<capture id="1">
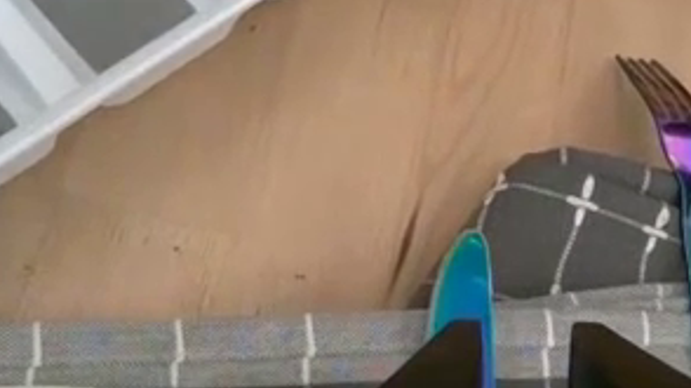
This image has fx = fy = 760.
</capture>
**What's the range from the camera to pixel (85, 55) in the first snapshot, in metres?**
0.218

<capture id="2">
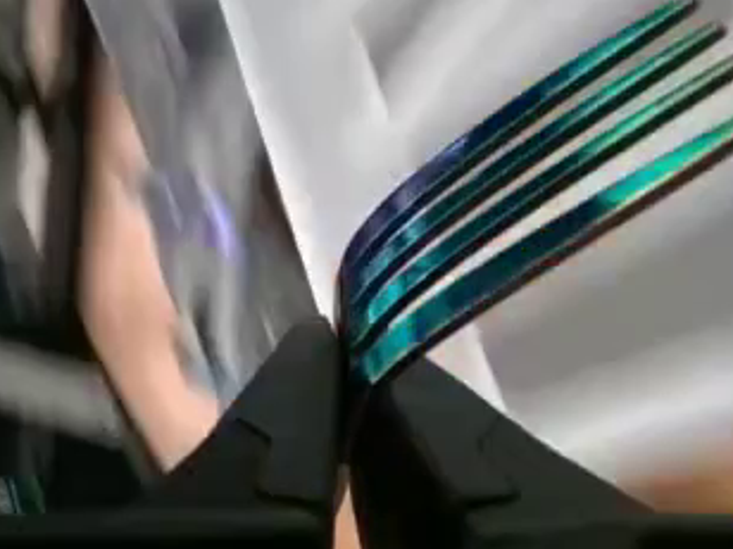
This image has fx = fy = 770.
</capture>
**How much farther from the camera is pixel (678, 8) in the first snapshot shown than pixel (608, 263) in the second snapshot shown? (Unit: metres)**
0.044

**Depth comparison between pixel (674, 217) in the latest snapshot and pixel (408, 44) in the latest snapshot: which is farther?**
pixel (408, 44) in the latest snapshot

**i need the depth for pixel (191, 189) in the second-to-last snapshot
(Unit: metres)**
0.223

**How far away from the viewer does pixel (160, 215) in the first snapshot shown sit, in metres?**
0.219

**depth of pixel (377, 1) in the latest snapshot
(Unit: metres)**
0.308

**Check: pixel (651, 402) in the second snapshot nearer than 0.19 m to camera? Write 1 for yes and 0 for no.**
0

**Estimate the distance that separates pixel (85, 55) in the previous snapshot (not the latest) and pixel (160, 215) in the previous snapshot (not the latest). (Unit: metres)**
0.048

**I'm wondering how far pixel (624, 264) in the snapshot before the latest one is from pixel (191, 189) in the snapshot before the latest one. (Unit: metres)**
0.135

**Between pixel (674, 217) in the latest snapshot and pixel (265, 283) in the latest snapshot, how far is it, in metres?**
0.197

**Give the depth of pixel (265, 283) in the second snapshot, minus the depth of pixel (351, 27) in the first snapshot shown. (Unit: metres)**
0.117

